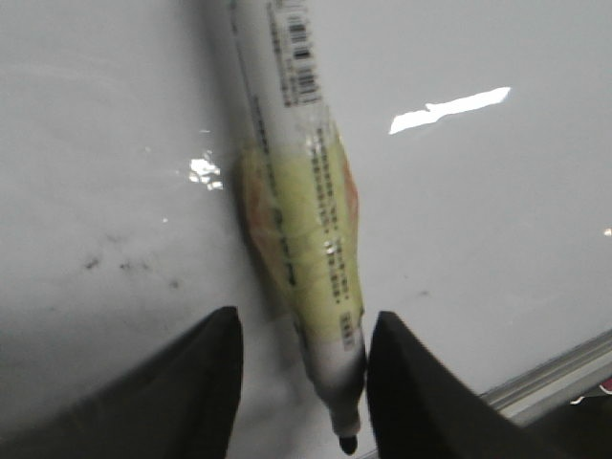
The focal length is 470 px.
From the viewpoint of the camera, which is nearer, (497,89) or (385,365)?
(385,365)

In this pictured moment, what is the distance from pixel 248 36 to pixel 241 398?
0.314 feet

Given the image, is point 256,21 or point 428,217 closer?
point 256,21

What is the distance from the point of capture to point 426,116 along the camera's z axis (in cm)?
13.9

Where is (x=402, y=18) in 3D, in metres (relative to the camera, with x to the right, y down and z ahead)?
(0.026, -0.052, 0.129)

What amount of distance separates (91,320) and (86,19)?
6.7 cm

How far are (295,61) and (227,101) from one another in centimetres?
2.7

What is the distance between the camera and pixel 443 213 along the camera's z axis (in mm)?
149

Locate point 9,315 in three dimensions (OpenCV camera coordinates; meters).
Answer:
(-0.065, 0.023, 0.105)

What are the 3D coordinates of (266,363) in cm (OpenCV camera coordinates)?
(-1.1, 4.3, 13.4)

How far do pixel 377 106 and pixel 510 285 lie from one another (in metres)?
0.085

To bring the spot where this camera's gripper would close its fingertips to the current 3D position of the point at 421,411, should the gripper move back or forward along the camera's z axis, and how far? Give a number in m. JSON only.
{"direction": "back", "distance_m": 0.039}

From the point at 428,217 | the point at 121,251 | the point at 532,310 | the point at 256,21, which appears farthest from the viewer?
the point at 532,310

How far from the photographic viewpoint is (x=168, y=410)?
7.0 centimetres

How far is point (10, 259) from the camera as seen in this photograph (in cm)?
10.3

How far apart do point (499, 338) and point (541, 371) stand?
30mm

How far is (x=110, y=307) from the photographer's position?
0.113 meters

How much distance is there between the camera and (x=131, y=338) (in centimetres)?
11.7

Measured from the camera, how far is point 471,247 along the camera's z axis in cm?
15.7

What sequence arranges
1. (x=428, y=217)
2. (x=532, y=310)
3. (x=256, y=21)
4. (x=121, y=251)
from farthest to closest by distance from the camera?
(x=532, y=310), (x=428, y=217), (x=121, y=251), (x=256, y=21)

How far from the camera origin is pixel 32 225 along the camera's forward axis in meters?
0.103

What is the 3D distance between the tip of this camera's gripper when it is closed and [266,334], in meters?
0.019

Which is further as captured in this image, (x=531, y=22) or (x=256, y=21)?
(x=531, y=22)

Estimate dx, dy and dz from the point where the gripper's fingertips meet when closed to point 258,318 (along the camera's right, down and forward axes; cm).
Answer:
(-1.3, -0.3, 1.4)

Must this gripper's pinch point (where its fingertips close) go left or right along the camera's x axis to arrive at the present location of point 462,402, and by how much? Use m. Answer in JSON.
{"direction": "right", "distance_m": 0.026}

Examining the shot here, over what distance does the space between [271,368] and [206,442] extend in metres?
0.059

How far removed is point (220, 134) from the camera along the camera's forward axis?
4.53 inches
